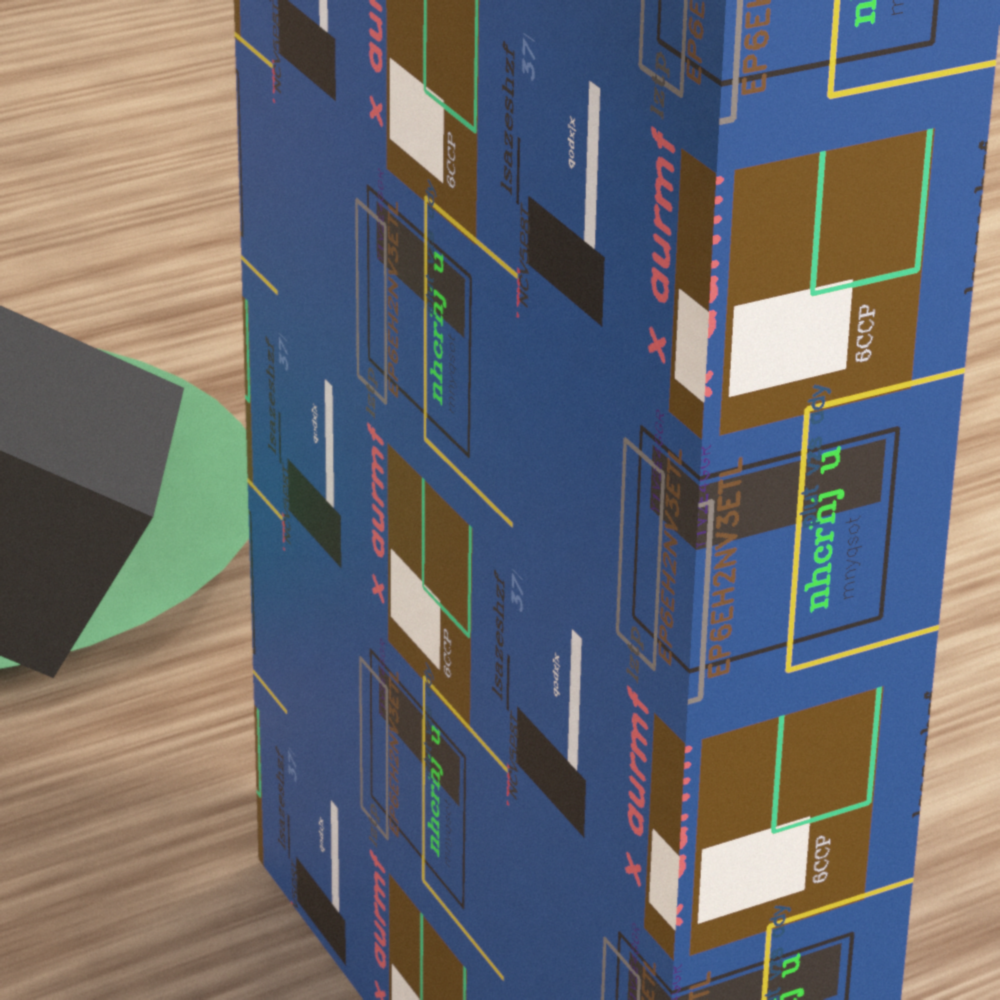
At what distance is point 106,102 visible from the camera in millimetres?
1181

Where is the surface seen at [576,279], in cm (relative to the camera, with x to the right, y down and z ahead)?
(1.3, -3.8, 54.9)

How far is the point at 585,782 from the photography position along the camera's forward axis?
1.944 ft

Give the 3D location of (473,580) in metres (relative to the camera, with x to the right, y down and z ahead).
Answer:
(-0.005, 0.016, 0.619)

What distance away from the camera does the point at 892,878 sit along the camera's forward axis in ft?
1.945

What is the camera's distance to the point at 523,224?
56.3cm

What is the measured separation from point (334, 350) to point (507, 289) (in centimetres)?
9.0

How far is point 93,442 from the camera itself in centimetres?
37.8

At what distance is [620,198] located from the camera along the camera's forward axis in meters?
0.527

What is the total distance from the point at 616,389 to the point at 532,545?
2.17 inches

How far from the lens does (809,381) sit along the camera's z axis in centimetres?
52.6

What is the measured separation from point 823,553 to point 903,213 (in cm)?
6.3

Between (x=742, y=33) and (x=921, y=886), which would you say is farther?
(x=921, y=886)

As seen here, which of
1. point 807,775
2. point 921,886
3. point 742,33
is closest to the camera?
point 742,33

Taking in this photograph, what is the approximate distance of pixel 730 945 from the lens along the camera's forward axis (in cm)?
58.0

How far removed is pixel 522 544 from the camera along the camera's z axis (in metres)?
0.594

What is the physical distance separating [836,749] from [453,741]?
104 millimetres

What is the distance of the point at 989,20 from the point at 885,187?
31 mm

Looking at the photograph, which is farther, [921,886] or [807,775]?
[921,886]

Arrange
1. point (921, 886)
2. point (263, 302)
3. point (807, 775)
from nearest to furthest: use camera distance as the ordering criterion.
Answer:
1. point (807, 775)
2. point (263, 302)
3. point (921, 886)

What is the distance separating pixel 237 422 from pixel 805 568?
0.417 m

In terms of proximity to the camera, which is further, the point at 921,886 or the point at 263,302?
the point at 921,886

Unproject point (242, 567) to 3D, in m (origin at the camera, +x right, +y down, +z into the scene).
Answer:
(-0.073, 0.019, 0.896)
